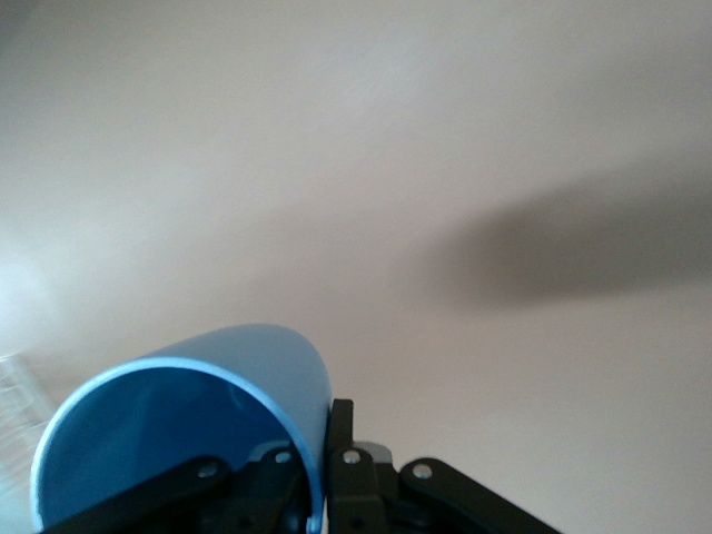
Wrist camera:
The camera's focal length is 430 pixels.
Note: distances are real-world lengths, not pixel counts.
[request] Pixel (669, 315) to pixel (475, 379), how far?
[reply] About 14.5 centimeters apart.
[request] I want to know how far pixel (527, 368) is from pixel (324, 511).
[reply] The distance is about 25.5 centimeters.
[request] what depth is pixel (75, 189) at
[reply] Roughly 48.8 centimeters.
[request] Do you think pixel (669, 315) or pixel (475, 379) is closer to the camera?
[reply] Pixel (669, 315).
